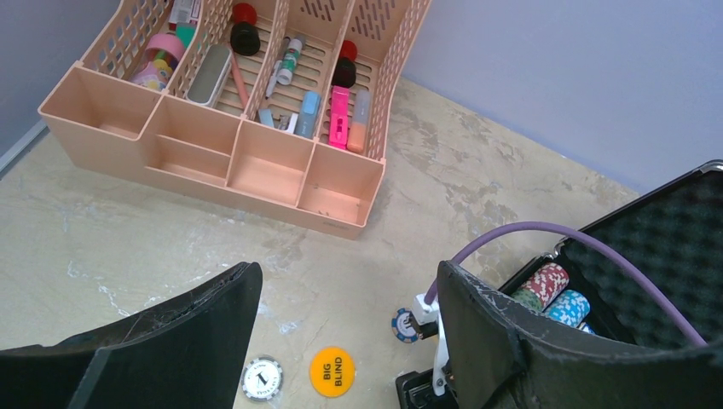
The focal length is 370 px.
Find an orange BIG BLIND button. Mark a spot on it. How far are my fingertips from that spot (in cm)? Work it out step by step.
Where the fingertips would meet: at (347, 270), depth ≈ 14.8 cm
Orange BIG BLIND button: at (332, 371), depth ≈ 38.5 cm
Forward = object depth - fingertip depth = 38.5 - 14.8 = 23.7 cm
Right of the fingertips ≈ -2.8 cm
Down from the fingertips ≈ 14.7 cm
Total distance = √(forward² + right² + down²) = √(23.7² + (-2.8)² + 14.7²) = 28.0 cm
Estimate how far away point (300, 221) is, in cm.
43.7
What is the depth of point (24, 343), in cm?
31.6
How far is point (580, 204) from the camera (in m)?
0.634
